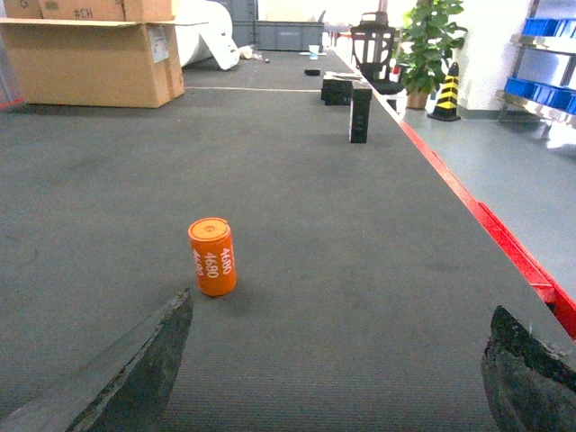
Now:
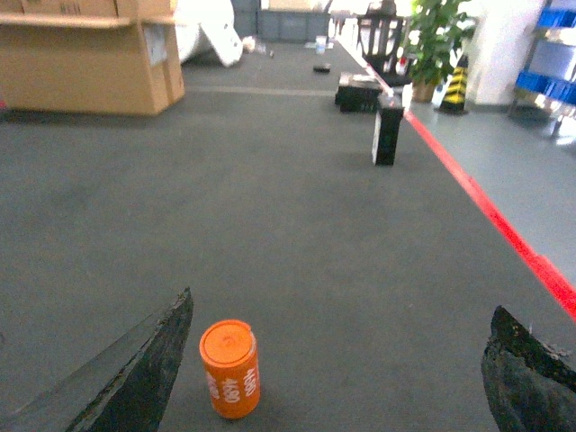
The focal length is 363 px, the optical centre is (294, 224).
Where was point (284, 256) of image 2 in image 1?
[264, 202]
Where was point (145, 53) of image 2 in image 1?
[149, 51]
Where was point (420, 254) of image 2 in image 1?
[379, 201]
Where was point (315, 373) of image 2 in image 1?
[281, 271]
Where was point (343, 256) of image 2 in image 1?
[313, 202]
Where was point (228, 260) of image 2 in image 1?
[216, 205]
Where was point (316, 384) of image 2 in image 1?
[280, 277]
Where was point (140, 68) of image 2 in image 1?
[144, 65]
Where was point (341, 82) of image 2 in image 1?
[326, 77]
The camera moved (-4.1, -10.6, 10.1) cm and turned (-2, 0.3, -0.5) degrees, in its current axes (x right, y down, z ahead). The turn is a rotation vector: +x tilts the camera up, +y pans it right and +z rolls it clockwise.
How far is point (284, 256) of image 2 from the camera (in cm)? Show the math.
In image 1: (264, 202)
Lens distortion: small
With the camera's turn undone = (264, 202) rotated by (2, -0.3, 0.5) degrees = (262, 189)
Shift in y = 189 - 256 = -67 px
Pixels from centre = 189 - 224 = -35 px
Depth = (focal length × move down - pixels from centre × move ahead) / shift = (363 × (-10.6) - (-35) × 10.1) / (-67) = (-3847.8 - (-353.5)) / (-67) = -3494.3 / (-67) = 52.2 cm
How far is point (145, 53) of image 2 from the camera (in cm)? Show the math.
In image 1: (149, 51)
Lens distortion: small
With the camera's turn undone = (149, 51) rotated by (2, -0.3, 0.5) degrees = (146, 33)
Shift in y = 33 - 53 = -20 px
Pixels from centre = 33 - 224 = -191 px
Depth = (focal length × move down - pixels from centre × move ahead) / shift = (363 × (-10.6) - (-191) × 10.1) / (-20) = (-3847.8 - (-1929.1)) / (-20) = -1918.7 / (-20) = 95.9 cm
